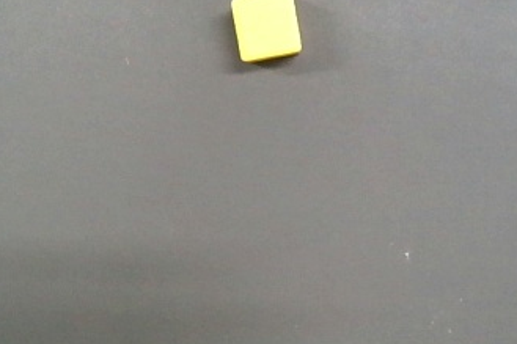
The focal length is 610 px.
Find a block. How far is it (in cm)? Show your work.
Pixel: (266, 25)
Endpoints: (232, 32), (299, 22)
Apparent span = √((299 − 232)² + (32 − 22)²) = 68 px
Actual span ≈ 5.4 cm
Distance from the camera = focal length × actual span ÷ apparent span = 610 × 5.4 ÷ 68 = 48.4 cm
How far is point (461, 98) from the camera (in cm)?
53.6
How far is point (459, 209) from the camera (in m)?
0.55
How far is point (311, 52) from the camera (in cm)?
53.6
